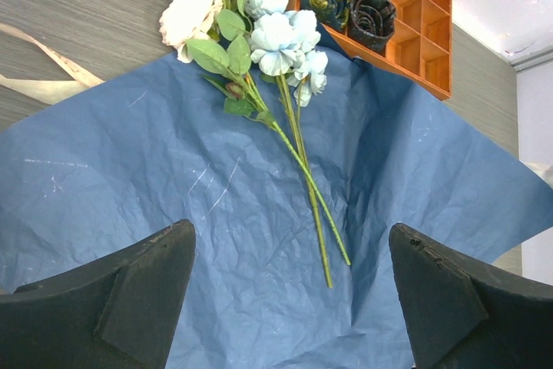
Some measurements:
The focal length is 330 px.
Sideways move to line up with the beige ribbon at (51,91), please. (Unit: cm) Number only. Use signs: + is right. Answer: -23.4
